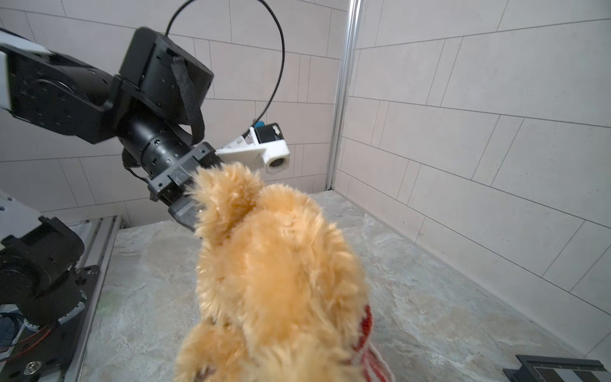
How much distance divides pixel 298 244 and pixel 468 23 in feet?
2.10

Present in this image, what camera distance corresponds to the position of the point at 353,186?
823mm

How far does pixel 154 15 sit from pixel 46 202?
50.1cm

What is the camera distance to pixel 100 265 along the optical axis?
45.9 centimetres

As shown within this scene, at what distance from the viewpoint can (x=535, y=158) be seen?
397mm

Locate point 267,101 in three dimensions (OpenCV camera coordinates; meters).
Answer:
(-0.089, -0.313, 0.690)

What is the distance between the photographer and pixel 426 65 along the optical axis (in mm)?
531

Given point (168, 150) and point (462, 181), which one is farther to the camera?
point (462, 181)

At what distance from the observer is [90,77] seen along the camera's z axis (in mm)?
206

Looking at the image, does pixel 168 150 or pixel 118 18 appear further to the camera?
pixel 118 18

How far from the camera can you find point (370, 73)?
26.64 inches

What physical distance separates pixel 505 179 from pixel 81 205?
3.298ft

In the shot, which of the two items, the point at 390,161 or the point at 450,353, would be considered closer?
the point at 450,353

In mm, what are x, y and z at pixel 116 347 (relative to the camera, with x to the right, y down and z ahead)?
(-272, 202, 327)

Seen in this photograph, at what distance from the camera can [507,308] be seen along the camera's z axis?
44.8 centimetres

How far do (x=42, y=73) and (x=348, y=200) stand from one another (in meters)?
0.78

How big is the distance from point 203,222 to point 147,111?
0.21 meters

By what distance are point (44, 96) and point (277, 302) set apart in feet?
0.90

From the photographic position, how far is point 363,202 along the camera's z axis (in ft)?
2.58

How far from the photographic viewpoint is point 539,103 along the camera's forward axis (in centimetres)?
38.2

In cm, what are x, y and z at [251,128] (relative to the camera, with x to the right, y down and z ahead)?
(-5.1, -8.4, 25.0)

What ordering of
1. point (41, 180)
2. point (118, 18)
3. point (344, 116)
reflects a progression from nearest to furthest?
point (118, 18), point (41, 180), point (344, 116)

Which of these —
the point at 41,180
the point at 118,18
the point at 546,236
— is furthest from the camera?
the point at 41,180
